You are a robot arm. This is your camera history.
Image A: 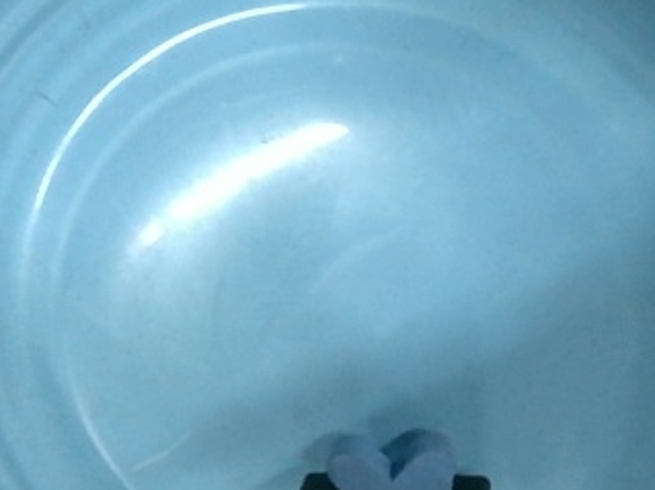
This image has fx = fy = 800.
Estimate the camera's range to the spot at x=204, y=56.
approximately 0.153 m
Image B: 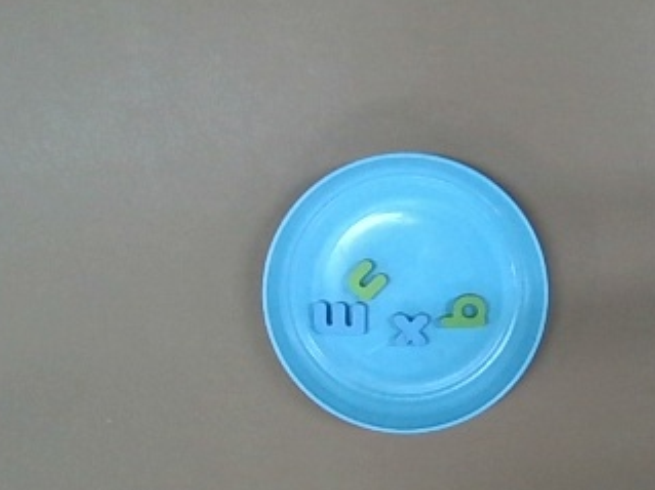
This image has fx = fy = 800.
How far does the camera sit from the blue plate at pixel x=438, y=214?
approximately 0.565 m
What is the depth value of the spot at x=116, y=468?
approximately 0.621 m
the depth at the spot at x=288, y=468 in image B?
approximately 0.606 m
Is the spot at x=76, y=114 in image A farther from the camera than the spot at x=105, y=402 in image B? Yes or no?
no
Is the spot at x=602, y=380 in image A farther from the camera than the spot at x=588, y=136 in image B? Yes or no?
no
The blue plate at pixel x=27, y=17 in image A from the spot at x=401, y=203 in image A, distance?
approximately 0.075 m
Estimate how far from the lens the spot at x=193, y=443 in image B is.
approximately 0.612 m
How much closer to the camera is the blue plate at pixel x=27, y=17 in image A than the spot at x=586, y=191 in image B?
0.405 m
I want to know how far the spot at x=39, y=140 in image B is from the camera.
approximately 0.595 m
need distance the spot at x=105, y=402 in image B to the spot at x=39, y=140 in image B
approximately 0.196 m
